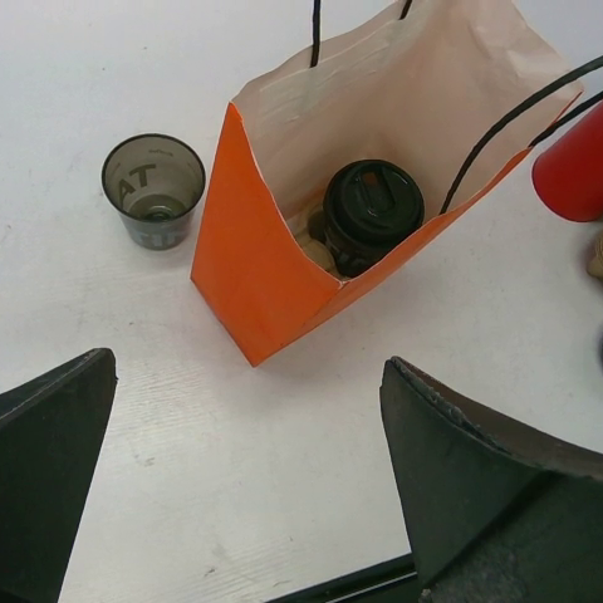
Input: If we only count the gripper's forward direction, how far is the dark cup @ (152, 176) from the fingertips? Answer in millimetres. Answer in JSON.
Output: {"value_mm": 312}
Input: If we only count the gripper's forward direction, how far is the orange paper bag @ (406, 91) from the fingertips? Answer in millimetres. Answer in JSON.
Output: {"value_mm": 301}
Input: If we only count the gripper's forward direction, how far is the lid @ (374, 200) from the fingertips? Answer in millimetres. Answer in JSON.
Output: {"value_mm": 257}
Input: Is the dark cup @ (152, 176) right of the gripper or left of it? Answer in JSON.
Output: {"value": "left"}
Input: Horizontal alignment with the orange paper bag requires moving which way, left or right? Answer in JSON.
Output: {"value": "right"}
